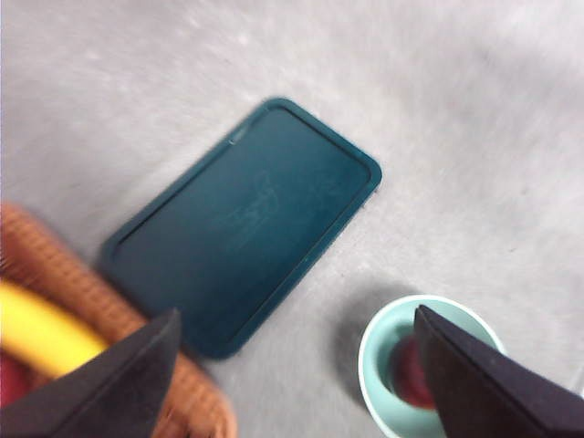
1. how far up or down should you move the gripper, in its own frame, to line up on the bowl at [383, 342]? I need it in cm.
16.5 centimetres down
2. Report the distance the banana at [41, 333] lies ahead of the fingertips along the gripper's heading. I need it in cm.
approx. 16.0 centimetres
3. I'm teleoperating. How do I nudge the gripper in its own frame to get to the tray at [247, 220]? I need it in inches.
2.1 inches to the left, 3.0 inches down, 11.2 inches forward
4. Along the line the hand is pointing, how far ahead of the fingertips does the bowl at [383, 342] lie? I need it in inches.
approx. 8.2 inches
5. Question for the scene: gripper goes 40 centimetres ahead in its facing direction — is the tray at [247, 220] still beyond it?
no
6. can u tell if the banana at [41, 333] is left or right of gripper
left
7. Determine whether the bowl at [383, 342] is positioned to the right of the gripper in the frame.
yes
